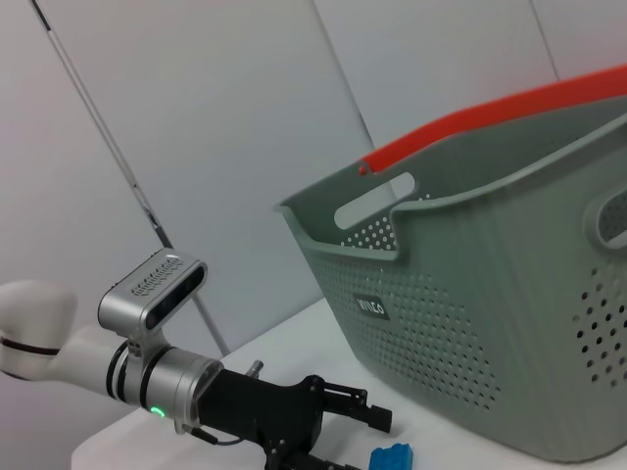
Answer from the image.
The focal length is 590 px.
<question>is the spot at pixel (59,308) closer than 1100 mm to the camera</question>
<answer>Yep</answer>
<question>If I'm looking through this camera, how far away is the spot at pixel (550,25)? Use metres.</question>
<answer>0.570 m</answer>
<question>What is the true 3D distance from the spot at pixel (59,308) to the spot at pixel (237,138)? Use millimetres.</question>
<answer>418 mm</answer>
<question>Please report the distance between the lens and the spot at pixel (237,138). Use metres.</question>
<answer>0.871 m</answer>
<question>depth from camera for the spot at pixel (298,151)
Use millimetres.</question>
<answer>903 mm</answer>
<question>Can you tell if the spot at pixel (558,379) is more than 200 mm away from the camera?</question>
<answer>Yep</answer>
